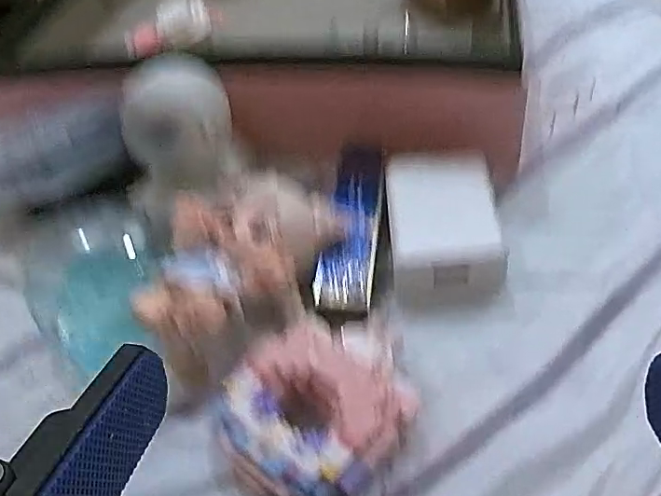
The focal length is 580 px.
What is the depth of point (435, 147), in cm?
23.7
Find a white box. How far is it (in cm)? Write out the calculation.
Pixel: (441, 200)
Opposite edges: (390, 231), (498, 223)
Size in pixels = sqrt((498 - 390)^2 + (231 - 223)^2) = 108 px
Physical size ≈ 3.8 cm
Distance = focal length * physical size / size in pixels = 580 * 3.8 / 108 = 20.4 cm
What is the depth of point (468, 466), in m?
0.157
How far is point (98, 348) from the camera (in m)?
0.186
